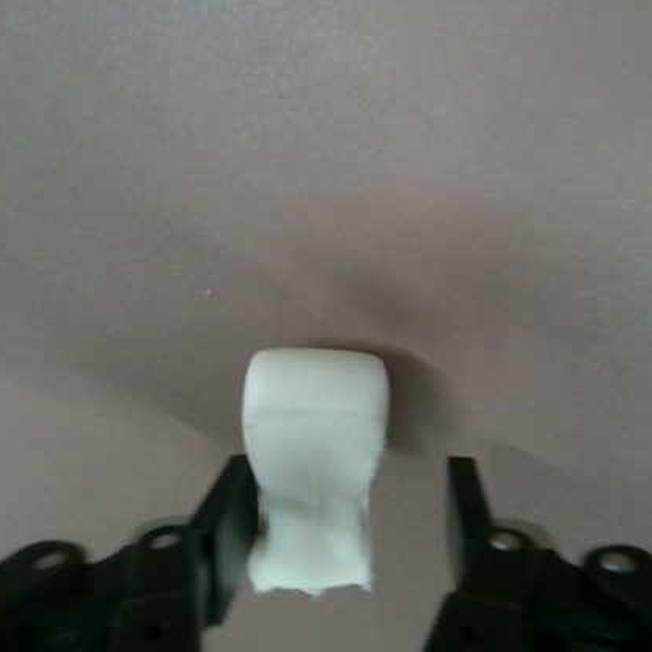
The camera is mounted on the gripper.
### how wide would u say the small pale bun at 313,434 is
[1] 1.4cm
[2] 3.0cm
2

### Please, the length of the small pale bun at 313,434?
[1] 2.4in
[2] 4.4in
1

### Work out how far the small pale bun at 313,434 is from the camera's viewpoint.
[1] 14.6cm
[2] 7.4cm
1

